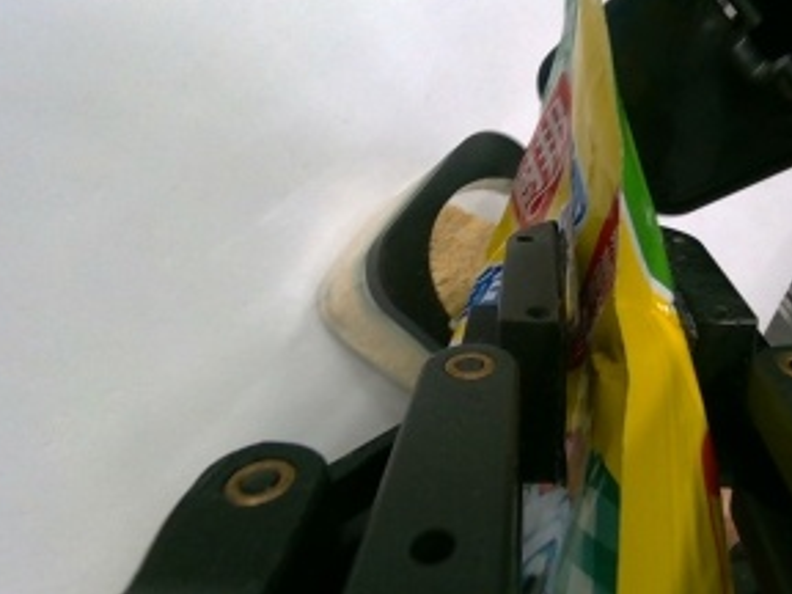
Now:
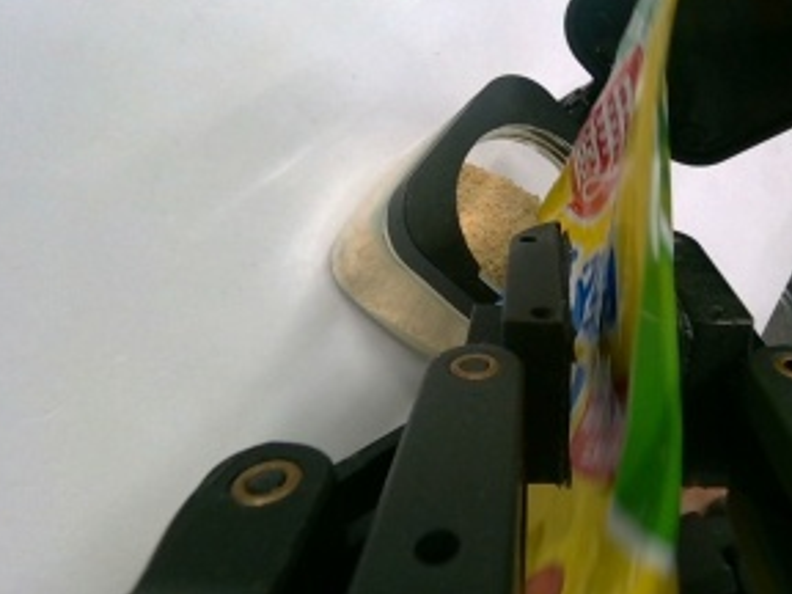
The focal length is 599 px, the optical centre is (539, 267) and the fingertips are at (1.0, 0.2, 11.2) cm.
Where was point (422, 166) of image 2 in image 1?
[402, 216]
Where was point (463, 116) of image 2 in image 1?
[441, 169]
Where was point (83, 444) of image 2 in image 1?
[81, 474]
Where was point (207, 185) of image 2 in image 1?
[203, 229]
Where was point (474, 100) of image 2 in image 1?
[451, 154]
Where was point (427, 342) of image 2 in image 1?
[408, 379]
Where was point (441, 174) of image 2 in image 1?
[417, 227]
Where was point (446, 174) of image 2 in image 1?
[422, 228]
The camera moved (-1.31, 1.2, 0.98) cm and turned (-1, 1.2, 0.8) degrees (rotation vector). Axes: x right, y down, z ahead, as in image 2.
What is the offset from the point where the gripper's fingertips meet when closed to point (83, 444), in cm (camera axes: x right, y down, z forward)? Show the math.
Match in image 1: (81, 474)
Lens distortion: small
Corrected for the turn = (81, 474) rotated by (1, -1.2, -0.8) degrees = (67, 472)
Disparity in y = 472 - 444 = 28 px
Pixels from centre = 472 - 267 = 205 px
Depth = (focal length * move down - pixels from centre * move ahead) / disparity = (599 * 1.2 - 205 * 0.98) / 28 = (718.8 - 200.9) / 28 = 517.9 / 28 = 18.5 cm
Right of the camera = (x - centre x) * depth / focal length = (83 - 539) * 18.5 / 599 = -14.1 cm
Down from the camera = (y - centre y) * depth / focal length = (444 - 267) * 18.5 / 599 = 5.5 cm
From the fingertips = (right, down, depth) - fingertips = (-14.1, 5.5, 18.5) - (1.0, 0.2, 11.2) = (-15.1, 5.3, 7.3) cm
Is that point where the fingertips would close? no
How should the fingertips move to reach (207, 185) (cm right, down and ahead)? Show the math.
Match in image 1: (203, 229)
Lens distortion: small
Corrected for the turn = (203, 229) rotated by (1, -1.2, -0.8) degrees = (185, 223)
Disparity in y = 223 - 185 = 38 px
Pixels from centre = 223 - 267 = -44 px
Depth = (focal length * move down - pixels from centre * move ahead) / disparity = (599 * 1.2 - (-44) * 0.98) / 38 = (718.8 - (-43.12)) / 38 = 761.92 / 38 = 20.1 cm
Right of the camera = (x - centre x) * depth / focal length = (207 - 539) * 20.1 / 599 = -11.1 cm
Down from the camera = (y - centre y) * depth / focal length = (185 - 267) * 20.1 / 599 = -2.8 cm
From the fingertips = (right, down, depth) - fingertips = (-11.1, -2.8, 20.1) - (1.0, 0.2, 11.2) = (-12.1, -3.0, 8.9) cm
Is that point where the fingertips would close? no
